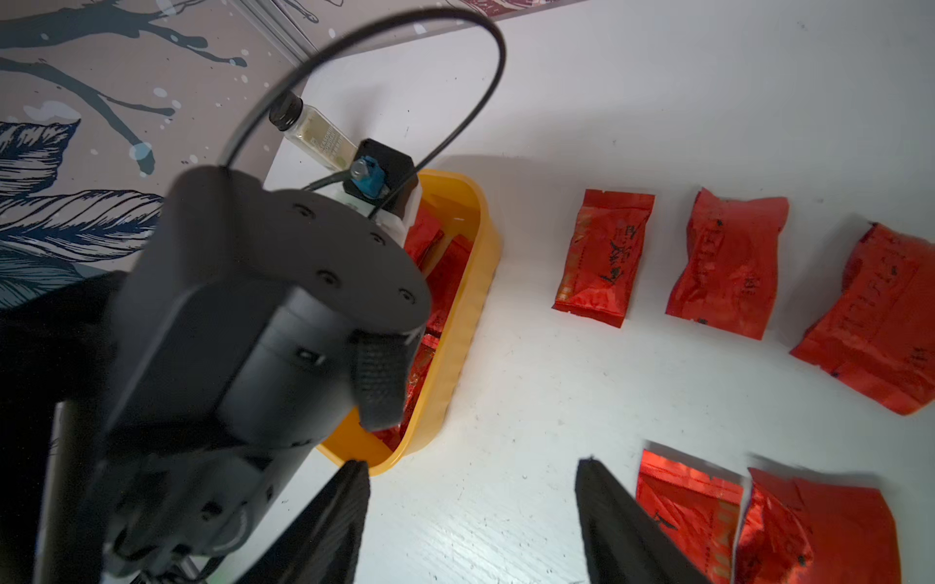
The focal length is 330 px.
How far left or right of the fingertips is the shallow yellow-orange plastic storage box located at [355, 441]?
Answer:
left: 100 mm
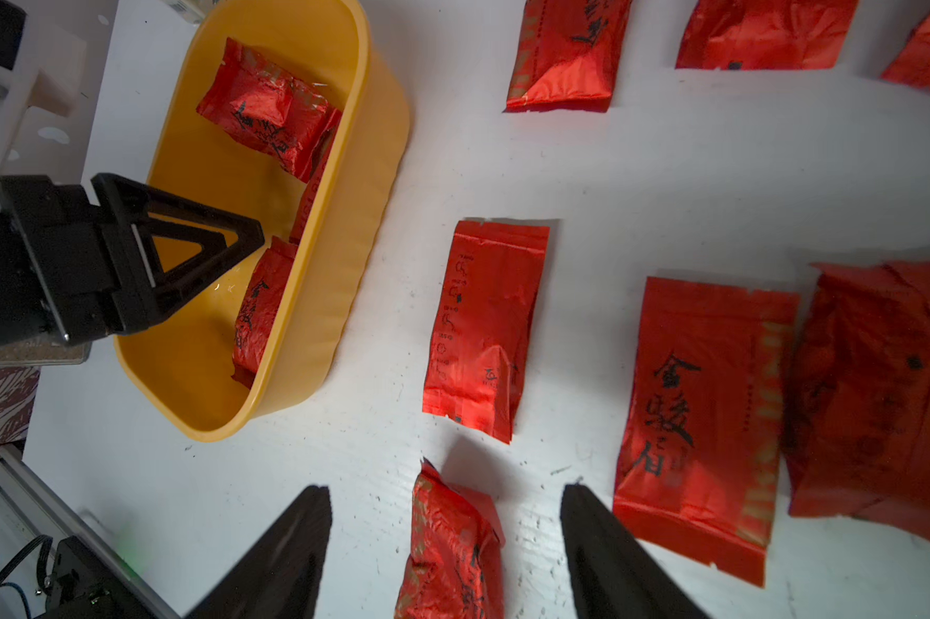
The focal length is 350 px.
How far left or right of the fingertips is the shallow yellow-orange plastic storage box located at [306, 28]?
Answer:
left: 89 mm
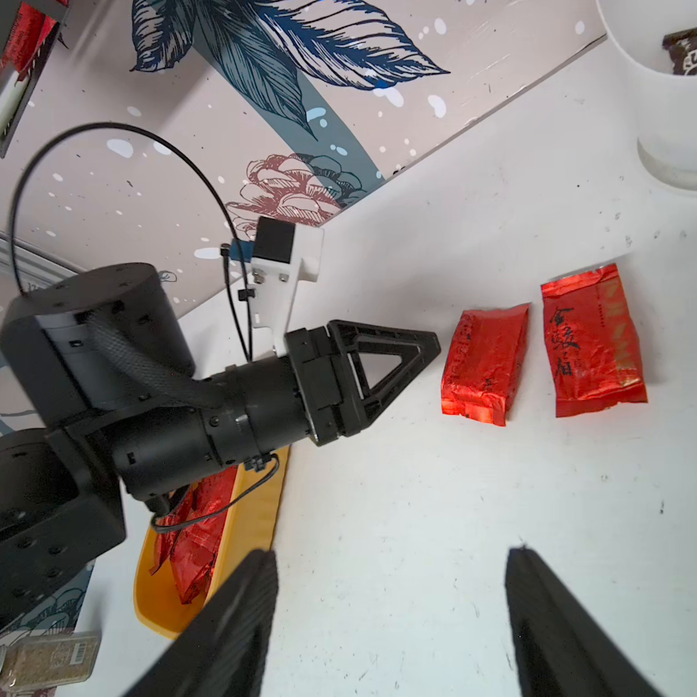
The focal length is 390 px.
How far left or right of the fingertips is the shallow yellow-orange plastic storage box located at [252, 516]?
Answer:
left: 137 mm
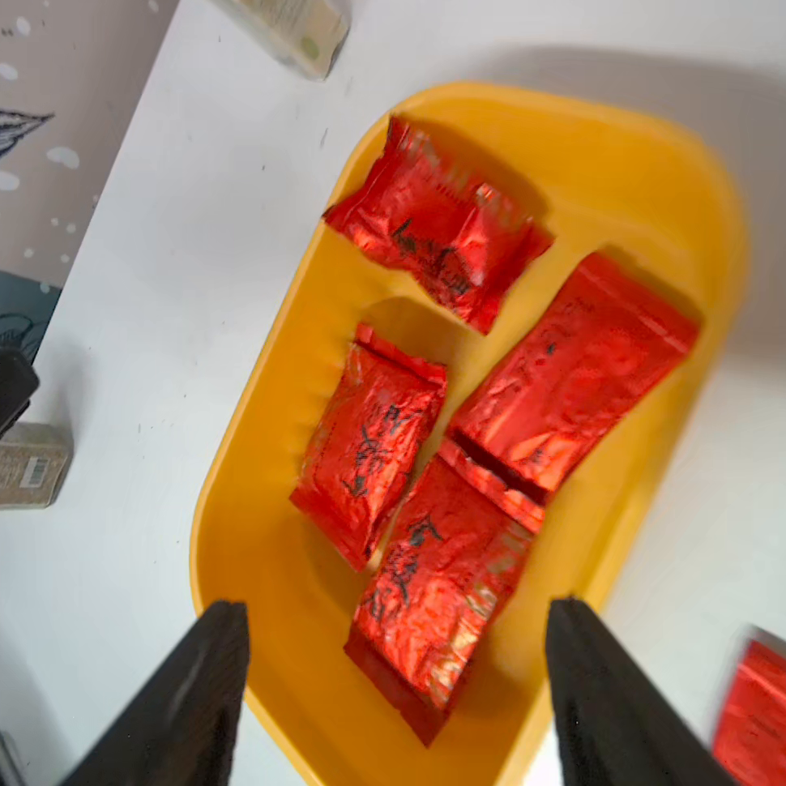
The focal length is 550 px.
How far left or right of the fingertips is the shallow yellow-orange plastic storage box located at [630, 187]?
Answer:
right: 92 mm
